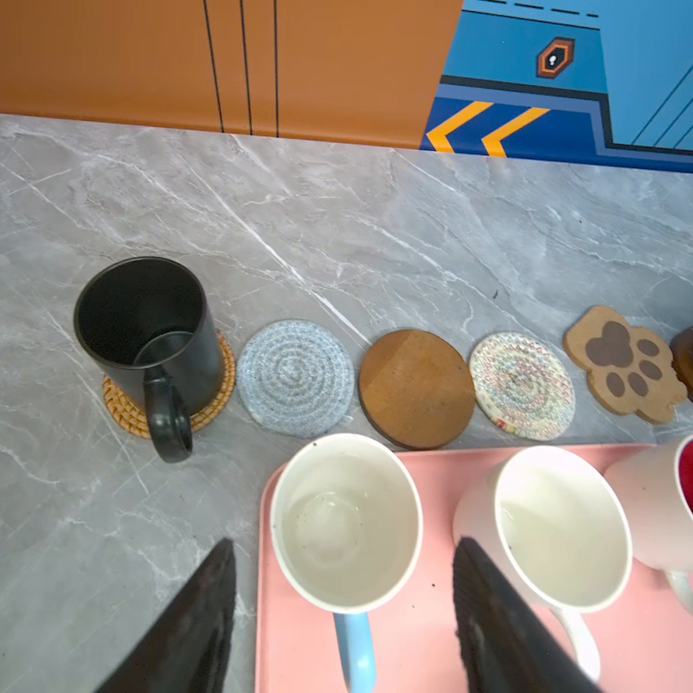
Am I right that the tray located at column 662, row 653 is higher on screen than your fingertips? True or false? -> False.
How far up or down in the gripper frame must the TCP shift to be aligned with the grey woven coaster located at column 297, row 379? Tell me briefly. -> You'd move 97 mm down.
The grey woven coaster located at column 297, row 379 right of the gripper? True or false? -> false
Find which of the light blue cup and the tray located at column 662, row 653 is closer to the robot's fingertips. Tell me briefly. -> The light blue cup is the closer one.
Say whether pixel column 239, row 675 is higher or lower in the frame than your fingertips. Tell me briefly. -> In the frame, pixel column 239, row 675 appears lower than the fingertips.
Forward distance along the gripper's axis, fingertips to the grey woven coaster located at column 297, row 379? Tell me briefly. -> Approximately 235 mm.
